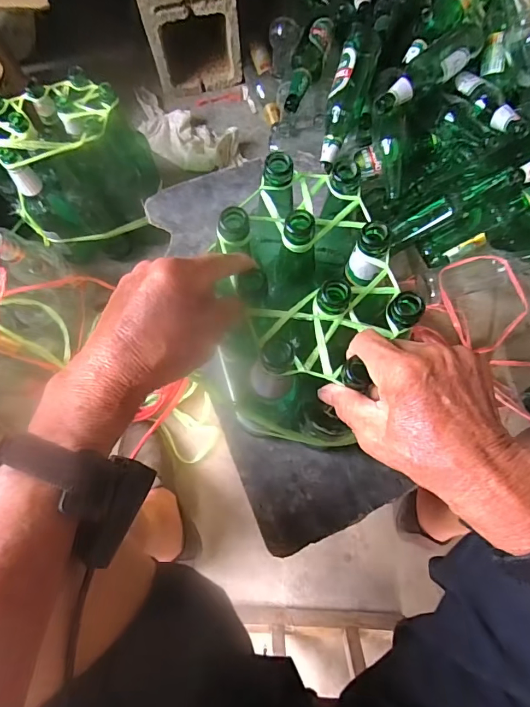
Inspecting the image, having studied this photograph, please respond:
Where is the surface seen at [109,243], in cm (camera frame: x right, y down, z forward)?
(-31.2, -22.1, 86.4)

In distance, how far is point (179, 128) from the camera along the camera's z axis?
3.133ft

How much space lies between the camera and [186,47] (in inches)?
35.57

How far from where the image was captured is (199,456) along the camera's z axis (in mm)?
792

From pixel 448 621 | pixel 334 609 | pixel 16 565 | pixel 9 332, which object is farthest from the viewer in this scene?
pixel 334 609

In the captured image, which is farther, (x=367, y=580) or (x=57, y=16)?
(x=57, y=16)

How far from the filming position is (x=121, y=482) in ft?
0.947

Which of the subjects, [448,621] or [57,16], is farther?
[57,16]

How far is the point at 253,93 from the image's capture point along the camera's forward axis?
3.228ft

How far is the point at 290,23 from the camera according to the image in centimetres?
92.1

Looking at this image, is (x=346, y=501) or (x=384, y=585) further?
(x=384, y=585)

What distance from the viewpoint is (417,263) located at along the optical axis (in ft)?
2.890

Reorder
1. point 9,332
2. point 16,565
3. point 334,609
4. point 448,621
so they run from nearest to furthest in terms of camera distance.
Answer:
point 16,565, point 448,621, point 9,332, point 334,609

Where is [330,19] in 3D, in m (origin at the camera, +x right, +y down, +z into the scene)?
(0.135, -0.692, 0.892)

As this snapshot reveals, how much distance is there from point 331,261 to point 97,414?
12.33 inches

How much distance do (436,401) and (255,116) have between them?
0.936 metres

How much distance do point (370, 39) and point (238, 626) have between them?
3.180 ft

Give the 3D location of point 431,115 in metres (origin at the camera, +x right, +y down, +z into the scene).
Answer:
(0.324, -0.462, 0.836)

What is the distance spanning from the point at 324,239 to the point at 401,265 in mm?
495

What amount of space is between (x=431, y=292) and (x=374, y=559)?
0.501 meters

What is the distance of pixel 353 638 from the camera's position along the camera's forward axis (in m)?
0.654

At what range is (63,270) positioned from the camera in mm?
732

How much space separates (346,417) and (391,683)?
0.258 metres
